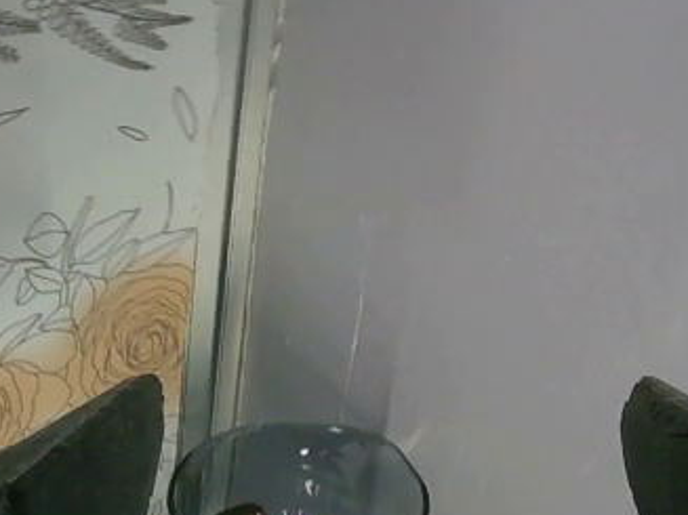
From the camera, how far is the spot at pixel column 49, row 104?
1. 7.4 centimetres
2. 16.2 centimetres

2.

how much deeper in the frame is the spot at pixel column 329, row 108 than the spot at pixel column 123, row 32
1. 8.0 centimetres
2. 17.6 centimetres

1.

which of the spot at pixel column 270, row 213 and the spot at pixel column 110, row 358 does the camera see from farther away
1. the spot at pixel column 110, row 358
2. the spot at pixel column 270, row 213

2.

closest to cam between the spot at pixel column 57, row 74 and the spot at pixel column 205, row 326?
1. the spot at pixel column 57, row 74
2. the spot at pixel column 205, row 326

1.

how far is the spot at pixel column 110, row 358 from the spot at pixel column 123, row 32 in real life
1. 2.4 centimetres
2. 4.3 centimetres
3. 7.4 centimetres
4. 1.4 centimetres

3.

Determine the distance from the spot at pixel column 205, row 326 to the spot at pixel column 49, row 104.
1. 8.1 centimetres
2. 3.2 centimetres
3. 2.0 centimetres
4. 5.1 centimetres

1.

